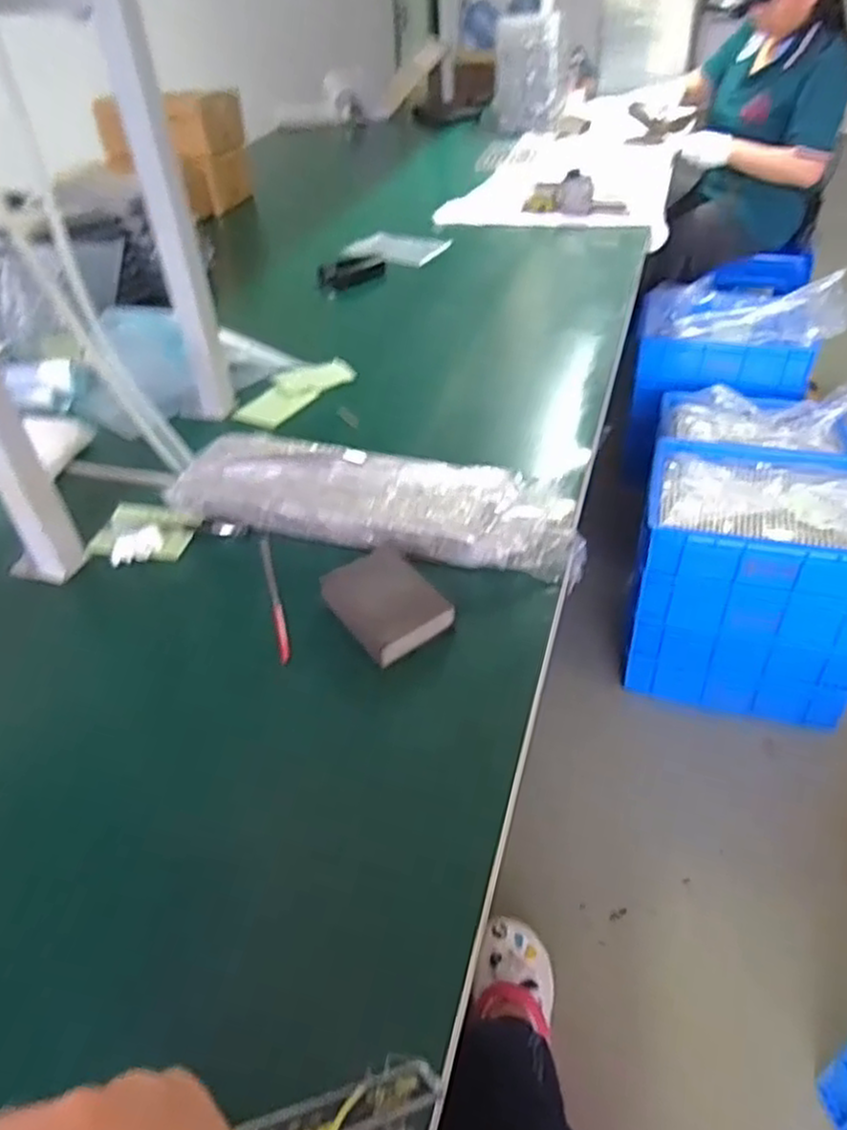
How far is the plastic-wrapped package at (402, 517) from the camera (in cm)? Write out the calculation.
Endpoints: (177, 477), (585, 552)
Actual size ≈ 39.5 cm
Apparent size = √((585 - 177)² + (552 - 477)²) = 415 px
Focal length ≈ 740 px
Distance = focal length × actual size / apparent size = 740 × 39.5 / 415 = 70.4 cm
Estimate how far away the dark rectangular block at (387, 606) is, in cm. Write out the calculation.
Endpoints: (350, 562), (423, 646)
Actual size ≈ 9.1 cm
Apparent size = √((423 - 350)² + (646 - 562)²) = 111 px
Distance = focal length × actual size / apparent size = 740 × 9.1 / 111 = 60.7 cm
